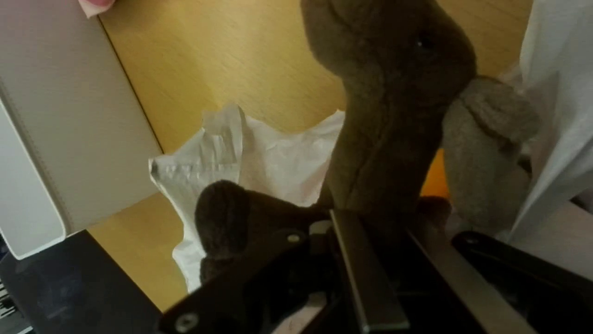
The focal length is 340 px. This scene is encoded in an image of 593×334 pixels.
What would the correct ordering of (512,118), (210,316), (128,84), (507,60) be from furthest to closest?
(128,84) > (507,60) > (512,118) > (210,316)

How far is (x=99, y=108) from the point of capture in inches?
17.90

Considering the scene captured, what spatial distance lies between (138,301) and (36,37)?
0.63 meters

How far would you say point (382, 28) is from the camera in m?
0.11

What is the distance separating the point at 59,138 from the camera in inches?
16.03

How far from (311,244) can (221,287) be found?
3.7cm

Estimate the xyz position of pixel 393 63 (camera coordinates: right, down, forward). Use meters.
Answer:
(0.032, -0.036, 0.115)

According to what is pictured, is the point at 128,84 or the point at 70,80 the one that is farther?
the point at 128,84

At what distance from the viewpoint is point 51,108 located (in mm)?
408

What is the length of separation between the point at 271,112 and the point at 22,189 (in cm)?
48.6

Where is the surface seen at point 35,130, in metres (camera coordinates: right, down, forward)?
(-0.300, -0.044, 0.389)

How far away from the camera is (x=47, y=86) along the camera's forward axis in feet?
1.35

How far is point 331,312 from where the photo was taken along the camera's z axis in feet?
0.28

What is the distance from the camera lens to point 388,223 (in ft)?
0.42

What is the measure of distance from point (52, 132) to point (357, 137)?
0.42 meters

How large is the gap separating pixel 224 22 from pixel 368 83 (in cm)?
29.8

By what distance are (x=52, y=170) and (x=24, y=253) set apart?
0.26m

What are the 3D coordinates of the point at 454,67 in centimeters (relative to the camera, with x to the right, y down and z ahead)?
(5.2, -3.4, 11.3)

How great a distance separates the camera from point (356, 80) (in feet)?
0.40

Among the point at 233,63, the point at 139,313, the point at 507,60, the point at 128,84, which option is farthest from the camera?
the point at 139,313

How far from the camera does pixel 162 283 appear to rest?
673 millimetres

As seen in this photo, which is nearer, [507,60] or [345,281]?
[345,281]

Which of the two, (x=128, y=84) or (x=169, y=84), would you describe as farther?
(x=128, y=84)
